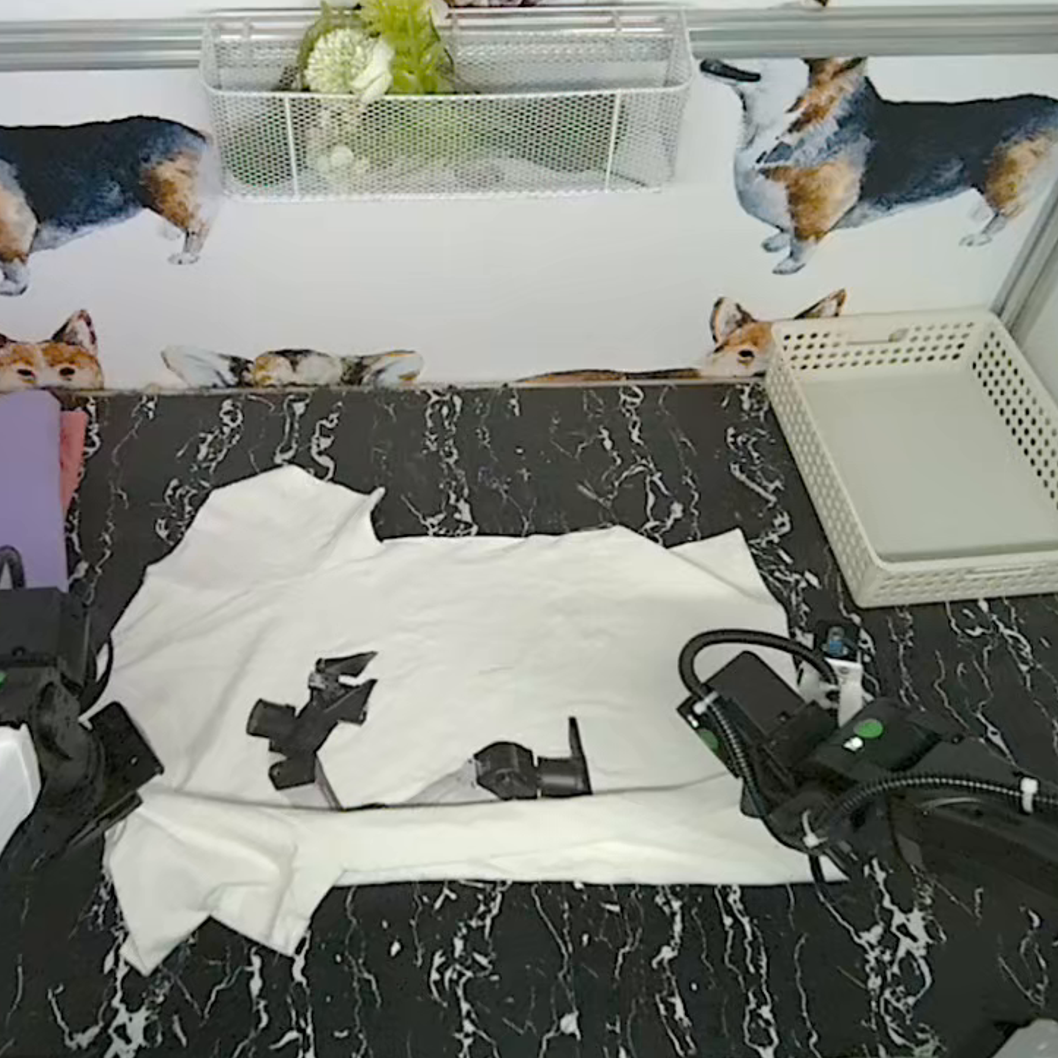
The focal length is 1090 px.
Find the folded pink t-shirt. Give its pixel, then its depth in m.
(73, 425), 1.182 m
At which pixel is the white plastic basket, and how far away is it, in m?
(902, 416), 1.228 m
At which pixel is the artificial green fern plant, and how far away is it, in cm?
(373, 81), 82.7 cm
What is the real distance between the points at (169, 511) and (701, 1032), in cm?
68.6
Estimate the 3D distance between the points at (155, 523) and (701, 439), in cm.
59.3
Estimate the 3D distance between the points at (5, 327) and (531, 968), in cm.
85.3
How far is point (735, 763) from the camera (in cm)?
69.2
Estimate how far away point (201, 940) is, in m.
0.859
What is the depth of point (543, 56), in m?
0.942
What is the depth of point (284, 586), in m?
1.073
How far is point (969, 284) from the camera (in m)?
1.180
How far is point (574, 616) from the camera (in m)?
1.049
